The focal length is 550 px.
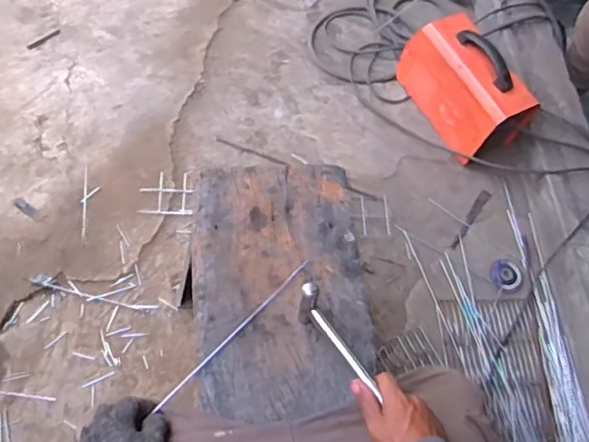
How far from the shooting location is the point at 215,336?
0.77m

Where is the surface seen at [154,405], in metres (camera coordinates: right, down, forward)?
(-0.180, 0.237, 0.707)

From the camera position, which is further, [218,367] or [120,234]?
[120,234]

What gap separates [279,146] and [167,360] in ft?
1.91

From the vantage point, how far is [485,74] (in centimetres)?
130.1

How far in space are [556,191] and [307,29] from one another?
803mm

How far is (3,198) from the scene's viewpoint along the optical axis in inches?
50.21

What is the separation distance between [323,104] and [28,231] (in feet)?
2.62

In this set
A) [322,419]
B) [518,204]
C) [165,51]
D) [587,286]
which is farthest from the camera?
[165,51]

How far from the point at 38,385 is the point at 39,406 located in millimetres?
46

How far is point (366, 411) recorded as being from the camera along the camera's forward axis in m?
0.66

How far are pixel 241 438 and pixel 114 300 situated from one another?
618 mm

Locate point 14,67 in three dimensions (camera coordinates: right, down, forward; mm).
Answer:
(-745, -407, 1448)

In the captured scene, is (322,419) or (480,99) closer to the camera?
(322,419)

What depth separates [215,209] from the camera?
0.85 metres

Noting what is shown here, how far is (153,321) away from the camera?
1.18 metres

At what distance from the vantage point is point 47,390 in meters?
1.09

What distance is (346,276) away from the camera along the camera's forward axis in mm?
820

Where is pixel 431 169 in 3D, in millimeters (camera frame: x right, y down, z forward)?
(347, -131, 1414)

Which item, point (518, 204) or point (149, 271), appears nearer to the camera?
point (149, 271)

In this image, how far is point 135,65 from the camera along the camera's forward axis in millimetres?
1482

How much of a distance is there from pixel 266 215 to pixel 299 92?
28.83 inches

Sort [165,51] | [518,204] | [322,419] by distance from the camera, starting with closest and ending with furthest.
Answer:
[322,419]
[518,204]
[165,51]
